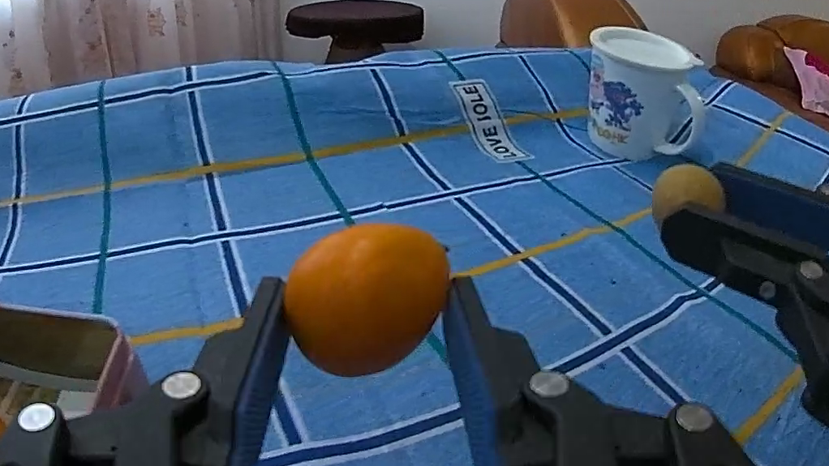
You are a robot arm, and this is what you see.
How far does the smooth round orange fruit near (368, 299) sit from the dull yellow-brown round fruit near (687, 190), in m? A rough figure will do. 0.10 metres
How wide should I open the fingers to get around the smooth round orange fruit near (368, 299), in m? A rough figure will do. 0.04 metres
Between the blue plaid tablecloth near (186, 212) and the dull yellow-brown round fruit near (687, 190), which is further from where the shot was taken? the blue plaid tablecloth
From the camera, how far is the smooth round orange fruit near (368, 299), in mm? 99 millimetres
